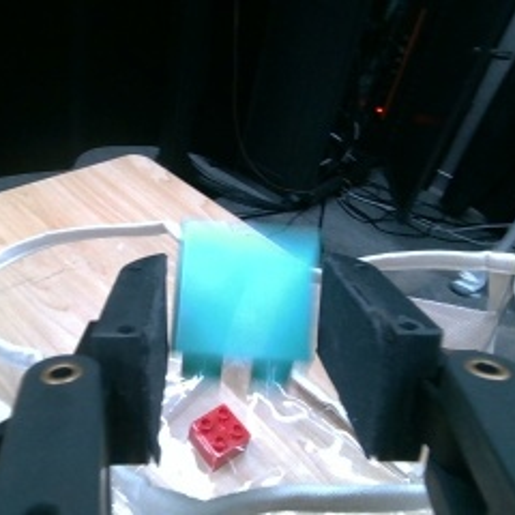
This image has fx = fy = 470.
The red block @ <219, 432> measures 4 cm across.
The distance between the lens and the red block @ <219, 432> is 33 cm.
